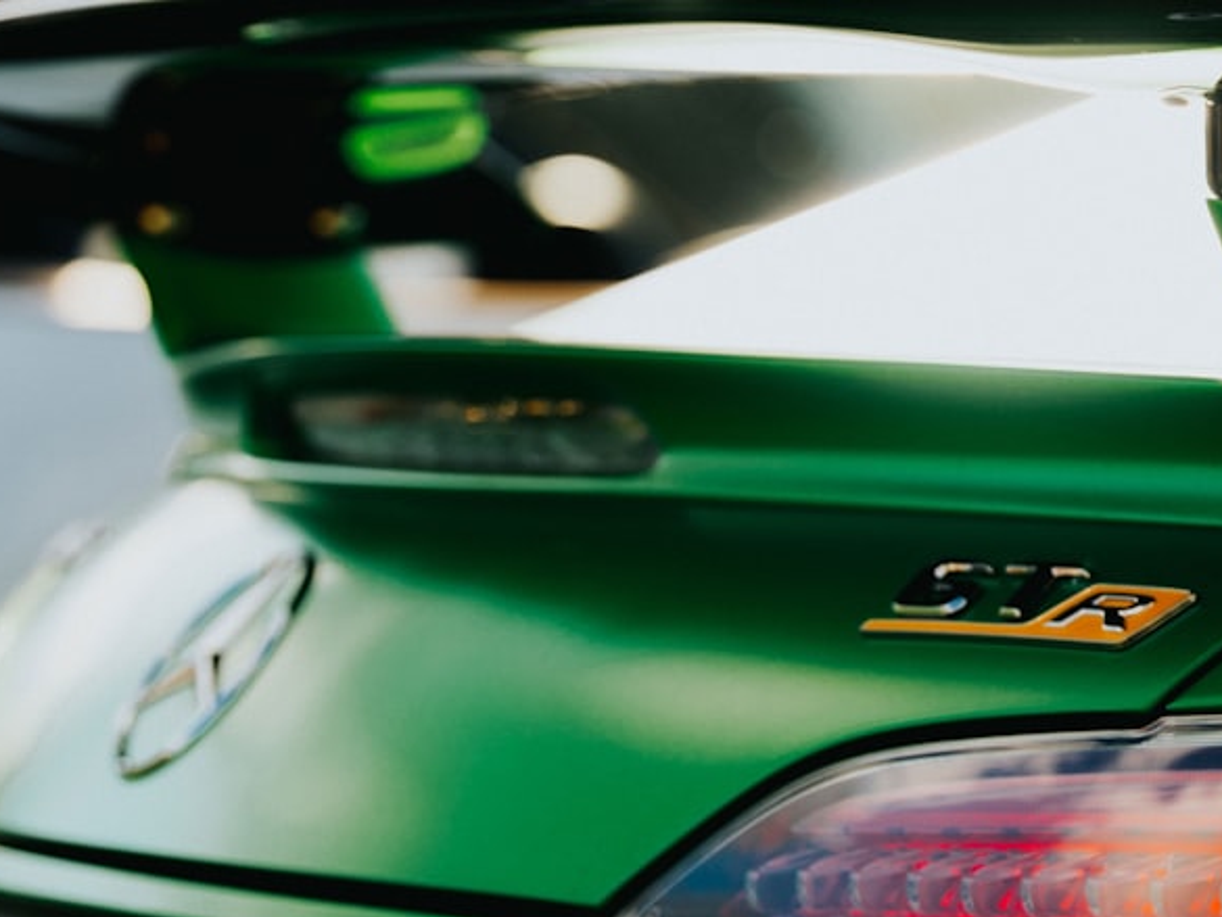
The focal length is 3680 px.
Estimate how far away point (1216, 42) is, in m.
1.639
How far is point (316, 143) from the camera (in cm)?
225.4
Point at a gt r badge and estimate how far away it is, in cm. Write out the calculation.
Pixel: (1030, 604)
Edges: (867, 621), (1185, 608)
Span in pixels = √((1185 - 867)² + (621 - 608)²) = 318 px
Actual span ≈ 14.5 cm
Distance = focal length × actual span / span in pixels = 3680 × 14.5 / 318 = 167.8 cm
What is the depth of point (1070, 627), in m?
1.668
